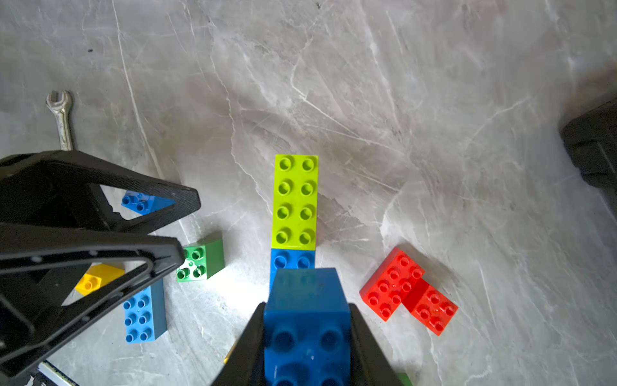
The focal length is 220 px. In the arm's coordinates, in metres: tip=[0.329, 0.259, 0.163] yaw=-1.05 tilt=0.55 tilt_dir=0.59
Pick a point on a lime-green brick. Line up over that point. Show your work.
Lime-green brick: at (296, 169)
Where the gripper would land: (308, 316)
Gap right in the image ≈ -0.012 m
Gap up in the image ≈ 0.070 m
Image right, in the arm's axes = (cos(yaw), sin(yaw)) = (cos(-1.05), sin(-1.05)) = (0.498, -0.867)
Image up, in the arm's axes = (-sin(yaw), cos(yaw)) = (0.867, 0.498)
Move = gap right · image right + gap up · image up = -0.012 · (0.498, -0.867) + 0.070 · (0.867, 0.498) = (0.055, 0.045) m
New position = tip + move = (0.329, 0.259) + (0.055, 0.045) = (0.384, 0.304) m
Distance to move = √(0.055² + 0.045²) = 0.071 m
Already lined up (within 0.02 m)? 0.071 ≥ 0.02, so no
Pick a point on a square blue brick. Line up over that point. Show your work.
Square blue brick: at (288, 259)
Where the gripper would land: (308, 316)
Gap right in the image ≈ -0.018 m
Gap up in the image ≈ 0.011 m
Image right, in the arm's axes = (cos(yaw), sin(yaw)) = (cos(-1.05), sin(-1.05)) = (0.498, -0.867)
Image up, in the arm's axes = (-sin(yaw), cos(yaw)) = (0.867, 0.498)
Move = gap right · image right + gap up · image up = -0.018 · (0.498, -0.867) + 0.011 · (0.867, 0.498) = (0.001, 0.021) m
New position = tip + move = (0.329, 0.259) + (0.001, 0.021) = (0.330, 0.280) m
Distance to move = √(0.001² + 0.021²) = 0.021 m
Already lined up (within 0.02 m)? 0.021 ≥ 0.02, so no
